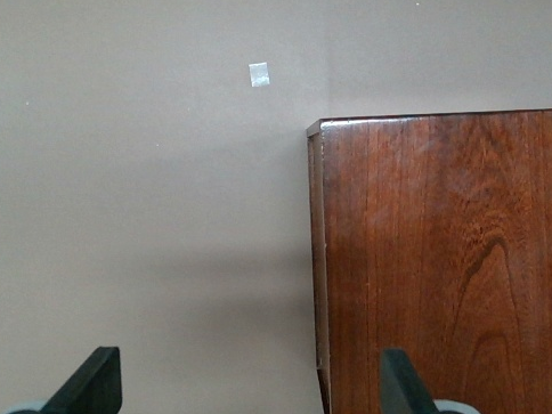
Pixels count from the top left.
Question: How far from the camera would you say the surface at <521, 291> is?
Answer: From the lens, the surface at <521, 291> is about 16.1 in away.

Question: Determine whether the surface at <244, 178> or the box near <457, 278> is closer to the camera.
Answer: Depth-wise, of the surface at <244, 178> and the box near <457, 278>, the nearer is the box near <457, 278>.

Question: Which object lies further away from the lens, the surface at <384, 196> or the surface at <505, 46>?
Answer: Ranking the surface at <384, 196> and the surface at <505, 46> by depth, the farther comes out as the surface at <505, 46>.

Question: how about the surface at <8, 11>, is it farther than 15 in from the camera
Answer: Yes.

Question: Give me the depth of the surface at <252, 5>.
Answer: In this image, the depth of the surface at <252, 5> is roughly 22.6 in.

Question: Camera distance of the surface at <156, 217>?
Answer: The image puts the surface at <156, 217> at a depth of 24.1 in.

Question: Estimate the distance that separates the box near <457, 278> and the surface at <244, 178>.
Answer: From the box near <457, 278> to the surface at <244, 178> it is 12.1 in.

